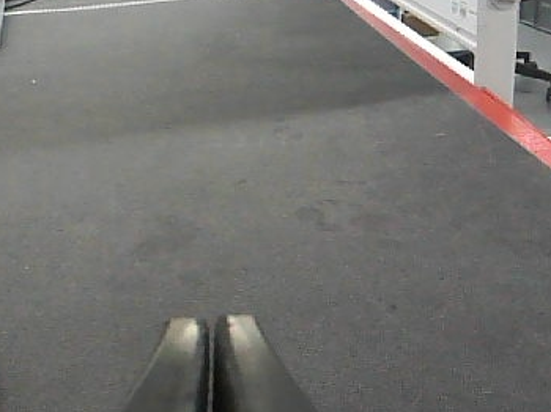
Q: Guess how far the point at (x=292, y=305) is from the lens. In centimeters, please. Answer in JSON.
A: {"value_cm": 46.8}
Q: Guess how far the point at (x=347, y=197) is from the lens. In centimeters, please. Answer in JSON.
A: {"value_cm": 59.9}
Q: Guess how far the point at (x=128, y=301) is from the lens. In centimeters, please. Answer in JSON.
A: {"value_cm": 48.1}
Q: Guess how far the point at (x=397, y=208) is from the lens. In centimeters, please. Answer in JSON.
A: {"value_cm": 57.5}
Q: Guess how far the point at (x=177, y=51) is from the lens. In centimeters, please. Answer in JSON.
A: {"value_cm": 105.2}
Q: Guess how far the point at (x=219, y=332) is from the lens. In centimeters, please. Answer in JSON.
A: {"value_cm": 11.0}
